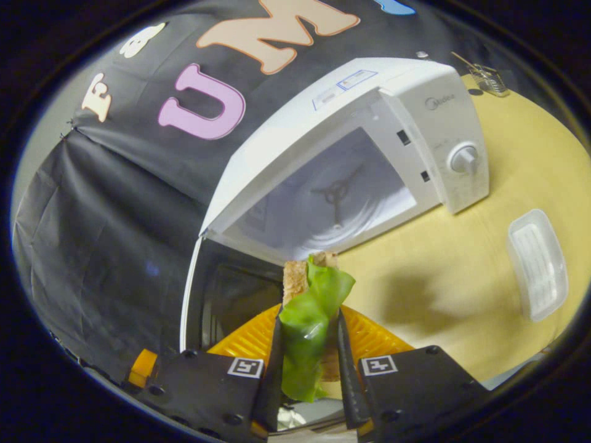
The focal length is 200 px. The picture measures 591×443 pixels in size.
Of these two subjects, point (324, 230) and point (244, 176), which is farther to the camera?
point (324, 230)

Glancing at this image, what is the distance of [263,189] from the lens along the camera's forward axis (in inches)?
9.24

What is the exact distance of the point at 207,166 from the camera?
66.3cm

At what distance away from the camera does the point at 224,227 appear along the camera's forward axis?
30.0 centimetres

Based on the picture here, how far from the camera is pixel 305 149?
0.187m

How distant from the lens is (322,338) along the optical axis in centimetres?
9.7

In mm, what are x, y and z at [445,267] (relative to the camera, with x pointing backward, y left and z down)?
(-224, -222, 76)

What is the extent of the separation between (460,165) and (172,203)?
2.806 ft

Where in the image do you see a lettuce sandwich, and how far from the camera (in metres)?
(313, 307), 0.111 metres

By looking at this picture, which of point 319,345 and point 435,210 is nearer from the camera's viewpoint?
point 319,345

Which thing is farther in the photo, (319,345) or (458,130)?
(458,130)

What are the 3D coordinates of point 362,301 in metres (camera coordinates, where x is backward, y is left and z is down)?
(-0.303, -0.116, 0.157)

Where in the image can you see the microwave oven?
(343,154)

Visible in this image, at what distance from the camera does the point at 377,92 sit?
0.126 metres

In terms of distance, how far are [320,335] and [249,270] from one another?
0.279 meters

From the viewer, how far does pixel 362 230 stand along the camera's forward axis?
0.323 meters

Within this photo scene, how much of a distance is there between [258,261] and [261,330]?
0.279m

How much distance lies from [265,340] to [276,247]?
0.289 metres

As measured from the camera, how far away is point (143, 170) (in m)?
0.613
